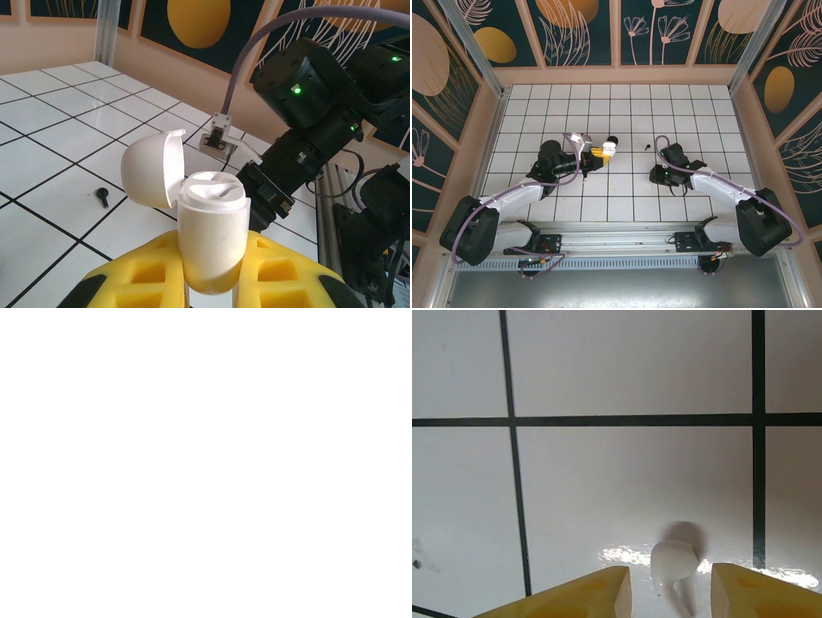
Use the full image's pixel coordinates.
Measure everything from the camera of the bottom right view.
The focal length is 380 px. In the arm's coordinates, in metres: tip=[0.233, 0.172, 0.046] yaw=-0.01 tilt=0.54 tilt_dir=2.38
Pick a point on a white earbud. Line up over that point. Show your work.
White earbud: pixel (672, 569)
Where the gripper would land: (713, 535)
Error right in the picture ≈ -0.014 m
Error up in the picture ≈ -0.013 m
Picture right, in the arm's axes = (cos(yaw), sin(yaw)) = (cos(-0.01), sin(-0.01)) = (1.000, -0.010)
Picture up, in the arm's axes = (-sin(yaw), cos(yaw)) = (0.010, 1.000)
Move = error right × picture right + error up × picture up = -0.014 × (1.000, -0.010) + (-0.013) × (0.010, 1.000) = (-0.014, -0.013) m
Target = tip + move = (0.233, 0.172) + (-0.014, -0.013) = (0.219, 0.159) m
Length of the move = √((-0.014)² + (-0.013)²) = 0.019 m
Lined up before moving (within 0.02 m)? 0.019 < 0.02, so yes
